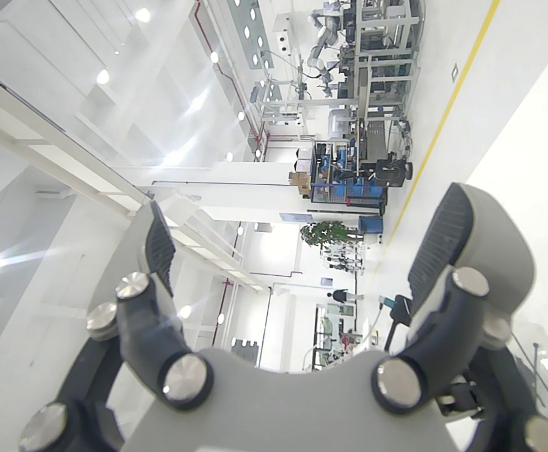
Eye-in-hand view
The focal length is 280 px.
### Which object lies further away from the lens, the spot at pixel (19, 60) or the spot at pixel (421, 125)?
The spot at pixel (19, 60).

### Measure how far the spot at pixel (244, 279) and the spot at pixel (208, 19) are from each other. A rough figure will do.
9.7 metres.

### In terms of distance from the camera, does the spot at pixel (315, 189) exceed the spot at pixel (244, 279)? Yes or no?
No.

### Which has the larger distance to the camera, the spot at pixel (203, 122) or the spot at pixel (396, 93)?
The spot at pixel (203, 122).

